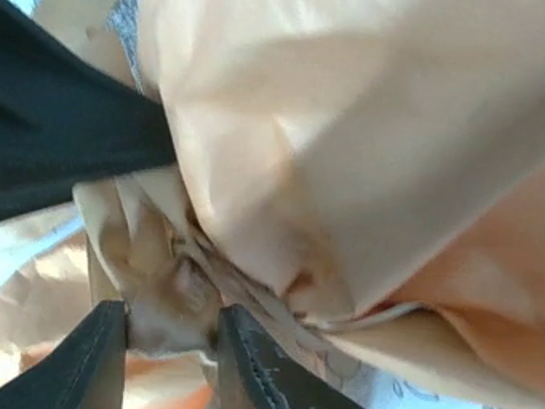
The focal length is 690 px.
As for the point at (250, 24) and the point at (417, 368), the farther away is the point at (417, 368).
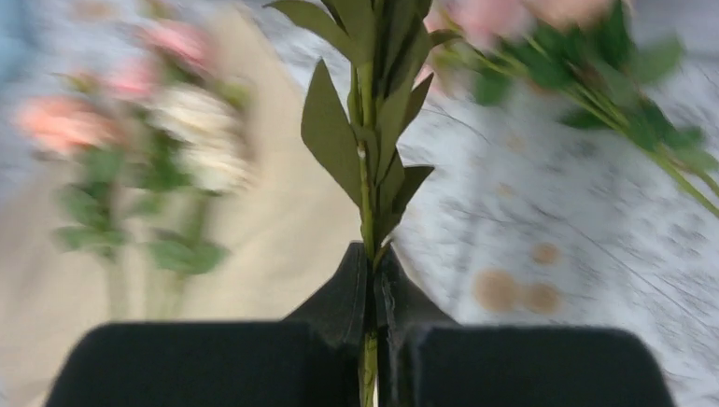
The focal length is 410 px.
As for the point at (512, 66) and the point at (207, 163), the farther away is the point at (207, 163).
